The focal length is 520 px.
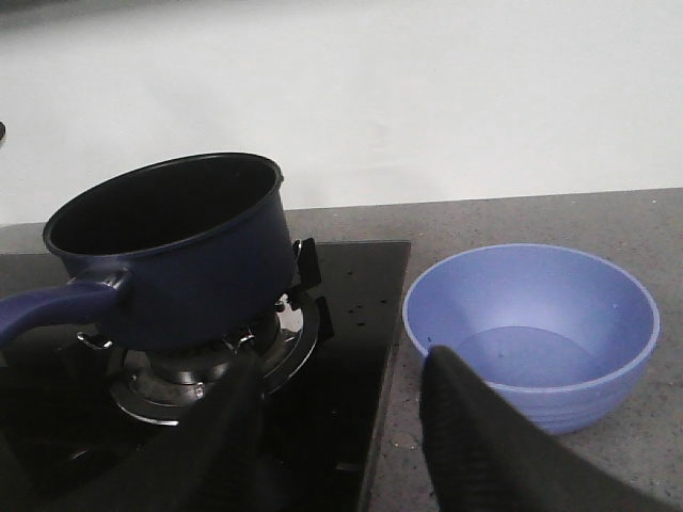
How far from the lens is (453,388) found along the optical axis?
3.63 inches

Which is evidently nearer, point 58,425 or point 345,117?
point 58,425

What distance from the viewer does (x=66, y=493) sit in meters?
0.34

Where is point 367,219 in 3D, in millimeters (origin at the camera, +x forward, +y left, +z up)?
(631, -27, 31)

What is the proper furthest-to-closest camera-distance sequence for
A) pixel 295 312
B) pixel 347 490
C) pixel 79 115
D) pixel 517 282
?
pixel 79 115 > pixel 295 312 > pixel 517 282 > pixel 347 490

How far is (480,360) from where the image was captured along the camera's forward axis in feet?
1.25

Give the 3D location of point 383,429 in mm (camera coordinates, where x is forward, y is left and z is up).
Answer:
(354, -26, -125)

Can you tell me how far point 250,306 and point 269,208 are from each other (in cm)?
7.1

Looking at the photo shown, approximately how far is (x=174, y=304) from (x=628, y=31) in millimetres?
481

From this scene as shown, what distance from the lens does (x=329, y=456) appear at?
0.34 metres

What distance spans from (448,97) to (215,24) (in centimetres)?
26.9

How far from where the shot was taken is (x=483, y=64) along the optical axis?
54.7 cm

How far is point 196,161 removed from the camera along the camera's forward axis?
1.559 ft

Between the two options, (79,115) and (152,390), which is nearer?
(152,390)

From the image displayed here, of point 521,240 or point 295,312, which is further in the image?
point 521,240

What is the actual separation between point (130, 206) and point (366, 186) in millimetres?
291

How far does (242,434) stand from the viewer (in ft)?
0.30

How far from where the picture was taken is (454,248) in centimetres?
54.1

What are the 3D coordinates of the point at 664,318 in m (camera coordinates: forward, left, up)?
(0.402, -0.243, -0.056)

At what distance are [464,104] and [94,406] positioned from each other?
0.46 metres

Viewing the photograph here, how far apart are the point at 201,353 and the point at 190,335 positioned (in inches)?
1.74

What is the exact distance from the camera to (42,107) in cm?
67.3

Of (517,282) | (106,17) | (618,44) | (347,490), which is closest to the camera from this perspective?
(347,490)
